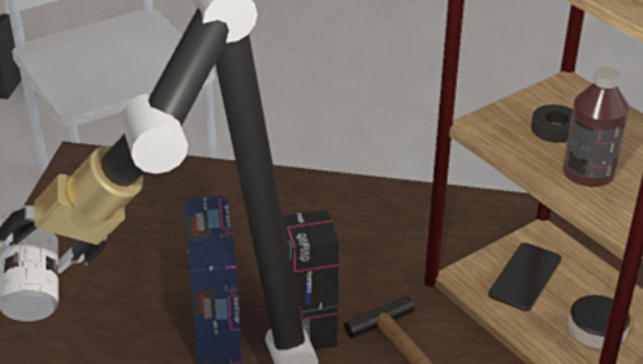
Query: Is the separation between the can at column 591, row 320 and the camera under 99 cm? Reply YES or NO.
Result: NO
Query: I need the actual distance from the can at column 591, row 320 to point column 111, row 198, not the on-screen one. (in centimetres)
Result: 80
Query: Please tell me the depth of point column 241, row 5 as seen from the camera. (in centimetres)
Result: 112
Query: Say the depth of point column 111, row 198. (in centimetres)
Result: 114
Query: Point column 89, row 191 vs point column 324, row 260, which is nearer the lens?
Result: point column 89, row 191
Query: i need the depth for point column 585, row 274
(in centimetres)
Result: 176
